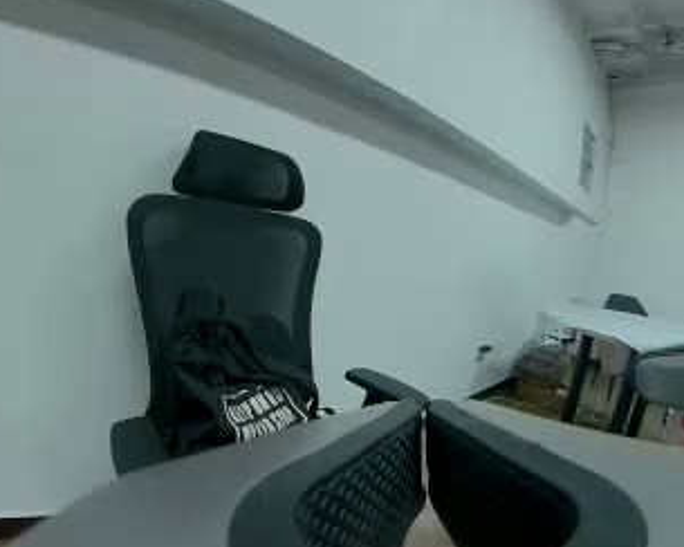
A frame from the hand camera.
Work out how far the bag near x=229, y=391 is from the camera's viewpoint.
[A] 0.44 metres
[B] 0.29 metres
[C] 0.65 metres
[C]
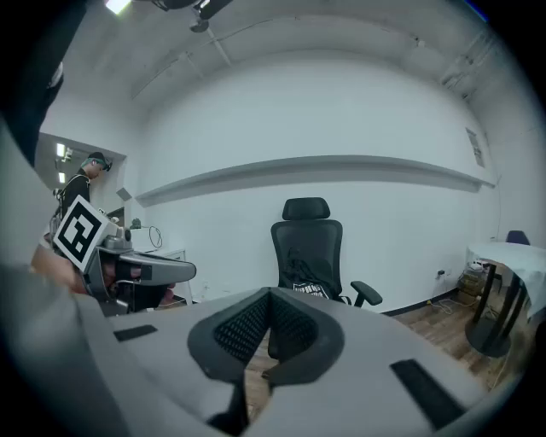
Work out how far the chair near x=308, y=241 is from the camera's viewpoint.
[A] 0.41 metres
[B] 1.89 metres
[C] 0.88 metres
[C]
